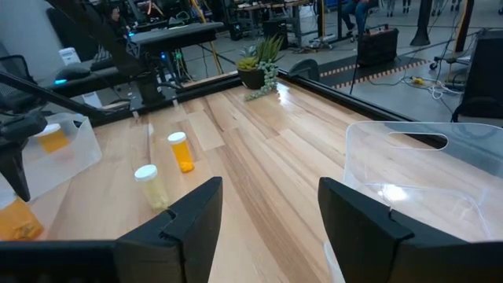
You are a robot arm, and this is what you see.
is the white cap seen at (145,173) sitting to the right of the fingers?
No.

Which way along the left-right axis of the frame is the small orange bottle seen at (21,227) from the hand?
left

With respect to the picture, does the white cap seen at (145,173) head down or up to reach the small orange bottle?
down

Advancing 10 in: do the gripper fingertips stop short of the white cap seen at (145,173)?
No.

